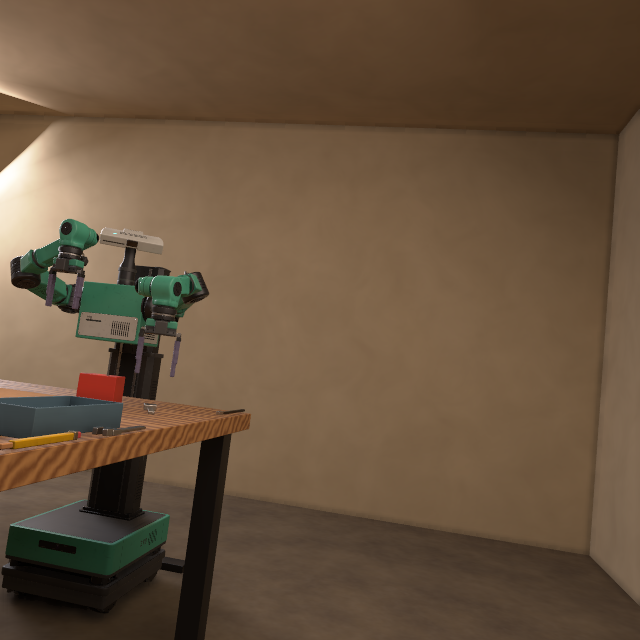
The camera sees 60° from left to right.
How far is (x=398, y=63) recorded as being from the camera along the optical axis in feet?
9.98

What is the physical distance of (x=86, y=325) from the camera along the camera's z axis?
2026mm

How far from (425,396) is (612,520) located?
1.21 meters

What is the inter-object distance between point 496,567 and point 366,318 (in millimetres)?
1640

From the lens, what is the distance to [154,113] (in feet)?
13.28

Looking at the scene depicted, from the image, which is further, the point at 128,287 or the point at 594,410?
the point at 594,410

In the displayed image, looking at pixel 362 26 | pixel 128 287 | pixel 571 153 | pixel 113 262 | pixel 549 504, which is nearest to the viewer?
pixel 128 287

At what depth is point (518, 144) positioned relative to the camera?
3.64 meters

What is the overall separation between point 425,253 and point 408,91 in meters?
1.00

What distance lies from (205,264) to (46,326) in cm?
129.5

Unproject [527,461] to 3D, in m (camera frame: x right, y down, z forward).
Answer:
(1.271, 0.867, 3.412)

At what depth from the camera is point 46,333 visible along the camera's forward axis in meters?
4.10

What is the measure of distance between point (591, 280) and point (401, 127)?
159.2cm

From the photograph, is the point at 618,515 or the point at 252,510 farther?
the point at 252,510

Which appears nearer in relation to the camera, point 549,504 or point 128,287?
point 128,287

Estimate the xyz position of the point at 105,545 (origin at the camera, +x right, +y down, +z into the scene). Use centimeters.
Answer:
(-70.2, 73.8, 182.2)

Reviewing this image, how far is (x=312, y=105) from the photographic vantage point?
3.64m

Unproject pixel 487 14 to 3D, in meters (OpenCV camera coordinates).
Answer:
(0.771, -1.407, 2.565)

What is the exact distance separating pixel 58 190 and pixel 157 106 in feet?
3.38

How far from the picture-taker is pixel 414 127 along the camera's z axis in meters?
3.78

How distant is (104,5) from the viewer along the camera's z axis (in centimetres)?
284.0

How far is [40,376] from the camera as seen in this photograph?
4.07 m

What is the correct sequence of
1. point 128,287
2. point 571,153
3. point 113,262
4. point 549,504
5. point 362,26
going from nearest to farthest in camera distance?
point 128,287, point 362,26, point 549,504, point 571,153, point 113,262
